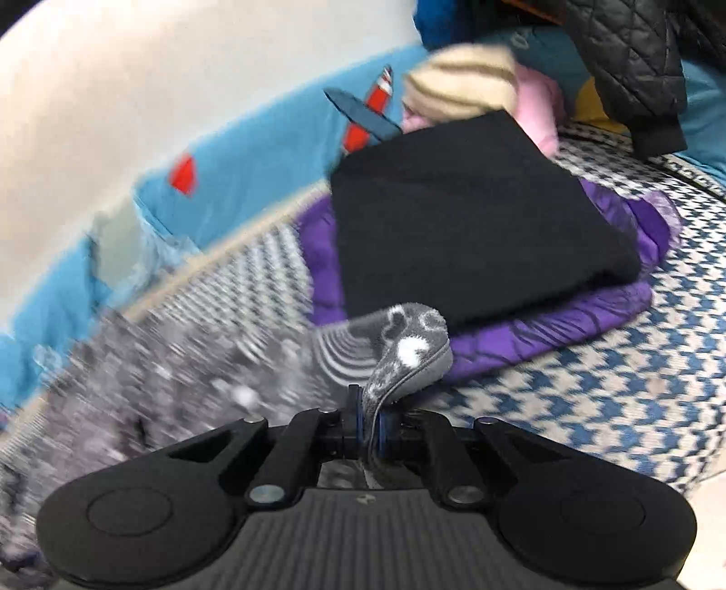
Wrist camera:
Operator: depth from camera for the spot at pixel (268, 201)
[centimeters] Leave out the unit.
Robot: 50.6
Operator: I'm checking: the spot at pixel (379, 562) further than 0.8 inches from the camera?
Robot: Yes.
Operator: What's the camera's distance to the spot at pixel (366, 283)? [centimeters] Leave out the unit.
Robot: 24.3
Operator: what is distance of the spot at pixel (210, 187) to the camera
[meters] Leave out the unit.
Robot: 0.484
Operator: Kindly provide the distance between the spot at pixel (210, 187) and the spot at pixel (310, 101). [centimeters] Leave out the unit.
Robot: 22.2
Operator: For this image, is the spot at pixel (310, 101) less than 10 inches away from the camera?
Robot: No.
